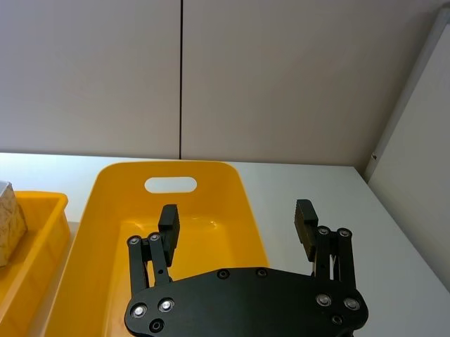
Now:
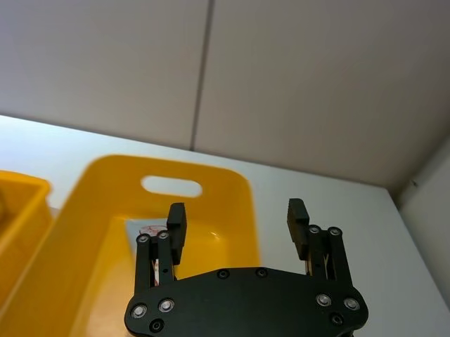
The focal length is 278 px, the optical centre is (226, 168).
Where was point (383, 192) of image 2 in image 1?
[352, 170]
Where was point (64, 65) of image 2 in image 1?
[58, 98]
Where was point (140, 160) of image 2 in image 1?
[142, 164]
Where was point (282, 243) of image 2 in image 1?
[272, 221]
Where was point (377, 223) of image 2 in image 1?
[349, 195]
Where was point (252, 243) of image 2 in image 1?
[247, 214]
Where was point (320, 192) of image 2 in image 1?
[297, 177]
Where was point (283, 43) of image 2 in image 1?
[244, 55]
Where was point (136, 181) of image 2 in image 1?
[140, 184]
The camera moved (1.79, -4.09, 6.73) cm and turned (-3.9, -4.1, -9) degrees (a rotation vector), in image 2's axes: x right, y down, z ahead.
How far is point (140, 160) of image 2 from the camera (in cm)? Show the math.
In image 1: (142, 164)
Lens distortion: small
Without the rotation = (142, 164) rotated by (3.9, 4.1, 9) degrees = (166, 134)
Disparity in x = 166 - 140 = 26 px
Pixels from centre = 166 - 226 = -60 px
Depth = (focal length * move right - pixels from centre * move ahead) / disparity = (278 * 1.79 - (-60) * 6.73) / 26 = (497.62 - (-403.8)) / 26 = 901.42 / 26 = 34.7 cm
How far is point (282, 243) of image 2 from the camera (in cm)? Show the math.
In image 1: (272, 221)
Lens distortion: small
Without the rotation = (272, 221) rotated by (3.9, 4.1, 9) degrees = (285, 210)
Disparity in y = 210 - 243 = -33 px
Pixels from centre = 210 - 168 = 42 px
Depth = (focal length * move down - pixels from centre * move ahead) / disparity = (278 * (-4.09) - 42 * 6.73) / (-33) = (-1137.02 - 282.66) / (-33) = -1419.68 / (-33) = 43.0 cm
